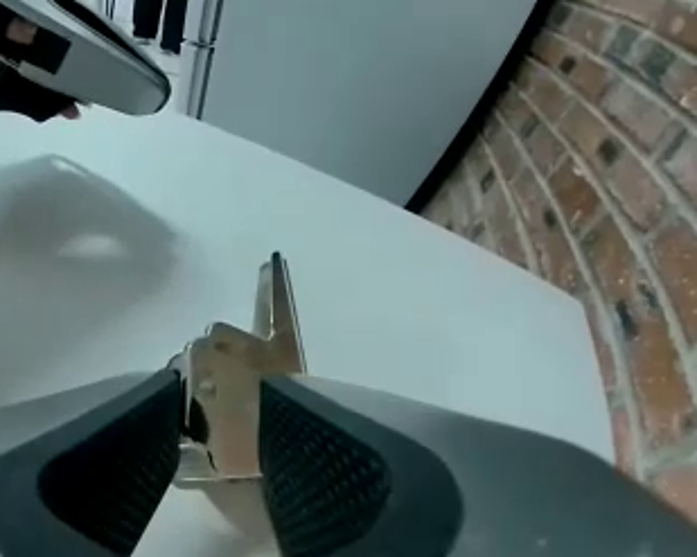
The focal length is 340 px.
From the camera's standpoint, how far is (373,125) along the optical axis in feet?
2.05

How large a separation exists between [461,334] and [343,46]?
1.638ft

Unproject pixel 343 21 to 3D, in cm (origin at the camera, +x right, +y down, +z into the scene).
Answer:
(2.0, -41.3, 47.4)

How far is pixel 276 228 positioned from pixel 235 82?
1.602 ft

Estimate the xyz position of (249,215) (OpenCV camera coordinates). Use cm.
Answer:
(-6.9, -4.4, 23.3)

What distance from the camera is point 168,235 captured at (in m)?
0.20

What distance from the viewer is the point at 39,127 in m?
0.18

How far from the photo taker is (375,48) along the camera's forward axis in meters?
0.51

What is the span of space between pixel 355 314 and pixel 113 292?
148mm

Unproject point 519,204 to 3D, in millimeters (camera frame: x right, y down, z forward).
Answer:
(263, -102, 522)

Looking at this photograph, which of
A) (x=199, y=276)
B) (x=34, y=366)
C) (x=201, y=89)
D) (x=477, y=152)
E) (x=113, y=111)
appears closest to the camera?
(x=34, y=366)

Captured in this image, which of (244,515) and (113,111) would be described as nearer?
(244,515)

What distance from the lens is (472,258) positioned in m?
0.32

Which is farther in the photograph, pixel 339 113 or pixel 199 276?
pixel 339 113

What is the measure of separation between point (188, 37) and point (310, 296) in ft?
1.89

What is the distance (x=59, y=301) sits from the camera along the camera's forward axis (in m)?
0.14

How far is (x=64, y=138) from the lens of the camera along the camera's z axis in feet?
0.62

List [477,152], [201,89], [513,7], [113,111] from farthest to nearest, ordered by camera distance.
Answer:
[477,152] > [201,89] > [513,7] > [113,111]

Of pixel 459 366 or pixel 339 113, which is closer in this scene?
pixel 459 366

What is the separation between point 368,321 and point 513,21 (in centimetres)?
55.5

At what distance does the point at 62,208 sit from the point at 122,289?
0.256ft

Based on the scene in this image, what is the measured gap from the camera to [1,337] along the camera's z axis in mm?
116

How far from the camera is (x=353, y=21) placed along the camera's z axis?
1.558 ft
